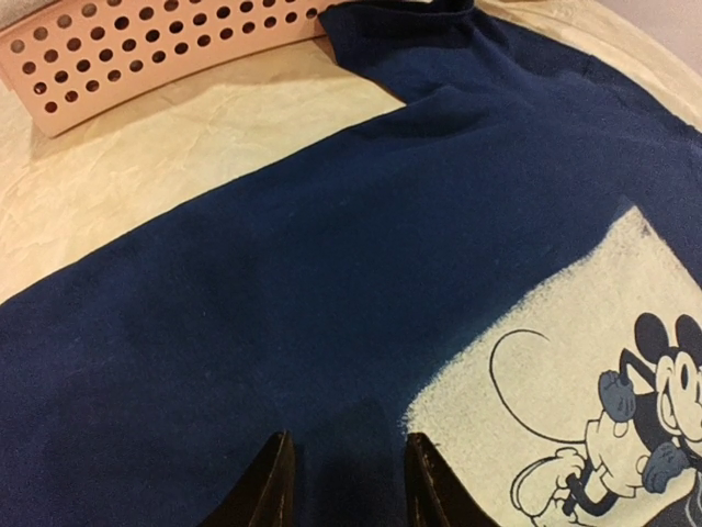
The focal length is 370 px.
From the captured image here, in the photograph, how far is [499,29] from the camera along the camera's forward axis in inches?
10.13

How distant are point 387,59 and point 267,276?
166 mm

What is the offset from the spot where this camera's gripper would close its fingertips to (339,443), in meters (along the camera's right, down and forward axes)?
(-0.003, 0.007, 0.017)

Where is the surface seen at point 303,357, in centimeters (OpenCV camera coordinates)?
(-1.5, 3.4, 12.4)

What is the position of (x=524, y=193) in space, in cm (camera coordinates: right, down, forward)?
(8.6, -3.1, 16.7)

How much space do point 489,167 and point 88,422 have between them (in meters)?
0.21

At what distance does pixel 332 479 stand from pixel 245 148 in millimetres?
151

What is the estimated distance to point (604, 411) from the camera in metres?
0.12

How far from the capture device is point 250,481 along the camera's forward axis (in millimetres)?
67

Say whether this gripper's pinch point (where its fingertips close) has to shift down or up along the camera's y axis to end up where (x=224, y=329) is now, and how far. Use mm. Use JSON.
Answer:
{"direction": "up", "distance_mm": 27}

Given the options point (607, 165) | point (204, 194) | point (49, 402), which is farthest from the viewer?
point (607, 165)

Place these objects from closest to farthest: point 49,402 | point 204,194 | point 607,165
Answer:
point 49,402, point 204,194, point 607,165

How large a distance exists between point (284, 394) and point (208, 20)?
0.21 meters

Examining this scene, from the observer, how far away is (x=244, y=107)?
0.636 feet

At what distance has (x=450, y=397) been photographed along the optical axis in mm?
119

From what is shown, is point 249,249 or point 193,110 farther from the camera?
point 193,110

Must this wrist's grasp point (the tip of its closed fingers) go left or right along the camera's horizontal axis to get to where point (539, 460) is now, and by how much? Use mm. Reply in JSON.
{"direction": "right", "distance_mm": 67}

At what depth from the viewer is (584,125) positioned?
0.664 ft

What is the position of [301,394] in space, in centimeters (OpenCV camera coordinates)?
(-1.6, 4.5, 11.7)

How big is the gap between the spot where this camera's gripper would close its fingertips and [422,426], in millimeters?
32

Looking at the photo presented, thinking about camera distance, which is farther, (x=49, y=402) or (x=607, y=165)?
(x=607, y=165)

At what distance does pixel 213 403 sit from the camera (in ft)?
0.37

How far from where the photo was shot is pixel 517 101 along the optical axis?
20.4cm

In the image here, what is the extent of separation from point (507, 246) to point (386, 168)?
0.07 metres

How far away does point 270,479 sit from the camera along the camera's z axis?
0.07m

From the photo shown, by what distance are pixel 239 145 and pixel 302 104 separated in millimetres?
44

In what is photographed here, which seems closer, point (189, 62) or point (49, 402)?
point (49, 402)
